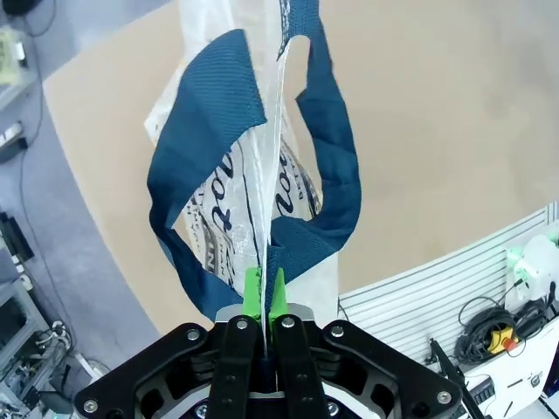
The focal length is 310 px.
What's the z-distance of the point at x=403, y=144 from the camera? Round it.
0.50 m.
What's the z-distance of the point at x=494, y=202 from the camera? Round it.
0.53 m.
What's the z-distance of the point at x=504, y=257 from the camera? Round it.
0.80 m.
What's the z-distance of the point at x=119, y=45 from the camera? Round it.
0.43 m.
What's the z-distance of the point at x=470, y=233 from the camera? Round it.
0.55 m.
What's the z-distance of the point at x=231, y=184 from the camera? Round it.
0.16 m.
